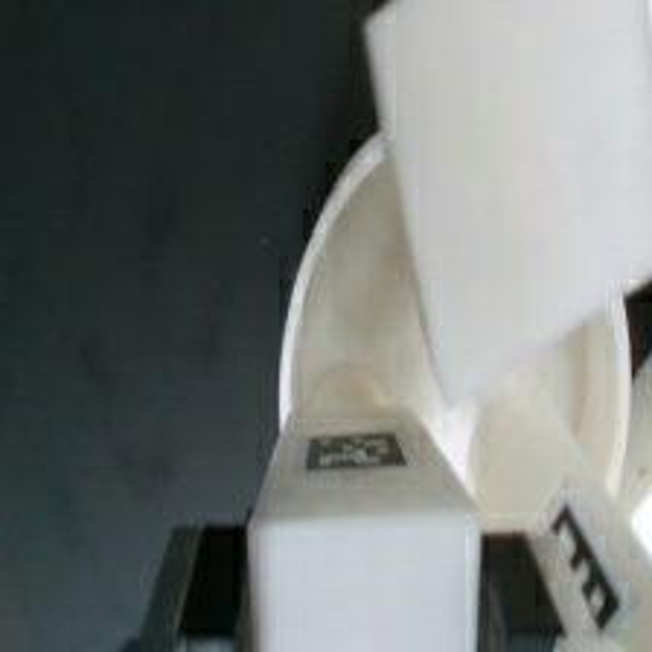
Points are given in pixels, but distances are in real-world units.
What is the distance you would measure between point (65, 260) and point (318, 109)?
0.100 m

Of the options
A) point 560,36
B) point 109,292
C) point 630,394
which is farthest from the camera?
point 109,292

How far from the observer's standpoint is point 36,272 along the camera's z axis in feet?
0.568

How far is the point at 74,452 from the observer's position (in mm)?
182

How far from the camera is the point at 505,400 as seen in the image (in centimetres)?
15.9

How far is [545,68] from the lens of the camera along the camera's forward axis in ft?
0.223

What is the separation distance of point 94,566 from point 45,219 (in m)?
0.080

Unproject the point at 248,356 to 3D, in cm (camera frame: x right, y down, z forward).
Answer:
(-3.0, 0.7, 17.1)

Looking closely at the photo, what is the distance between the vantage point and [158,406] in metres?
0.176

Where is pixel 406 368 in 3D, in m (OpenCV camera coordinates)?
(0.026, 0.009, 0.161)

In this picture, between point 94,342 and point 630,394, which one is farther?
point 94,342

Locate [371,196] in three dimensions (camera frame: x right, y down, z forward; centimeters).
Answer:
(1.4, -2.4, 15.4)

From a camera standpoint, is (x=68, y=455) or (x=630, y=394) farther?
(x=68, y=455)

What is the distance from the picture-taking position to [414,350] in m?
0.159

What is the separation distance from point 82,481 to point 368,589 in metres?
0.149

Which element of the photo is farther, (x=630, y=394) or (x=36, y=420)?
(x=36, y=420)

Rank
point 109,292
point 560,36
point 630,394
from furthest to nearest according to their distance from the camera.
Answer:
point 109,292, point 630,394, point 560,36

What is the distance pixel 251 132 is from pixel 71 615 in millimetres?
137

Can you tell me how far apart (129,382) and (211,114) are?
6.6 cm

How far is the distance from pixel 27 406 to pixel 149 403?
1.96 inches

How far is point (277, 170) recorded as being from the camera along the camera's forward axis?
0.161m

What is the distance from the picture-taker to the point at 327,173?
0.160 metres

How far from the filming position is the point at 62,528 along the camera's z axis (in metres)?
0.187
